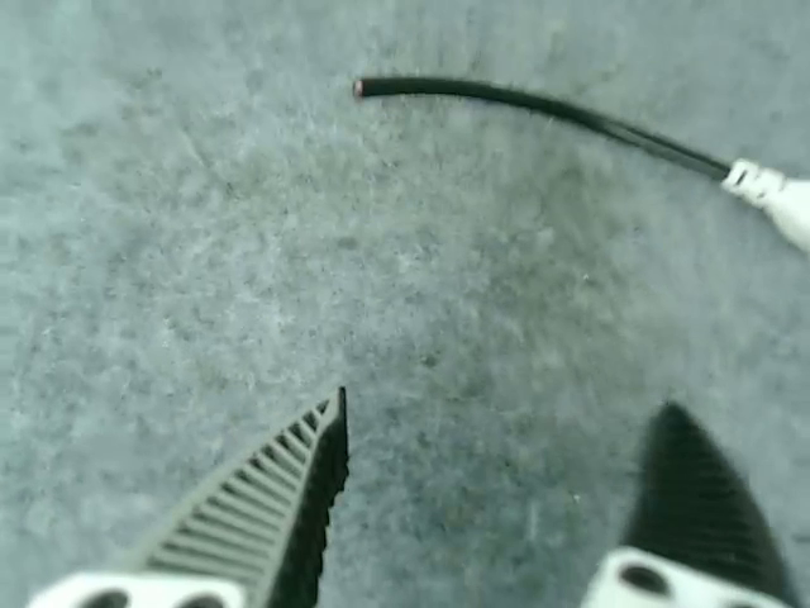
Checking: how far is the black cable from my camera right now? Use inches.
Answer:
7.0in.
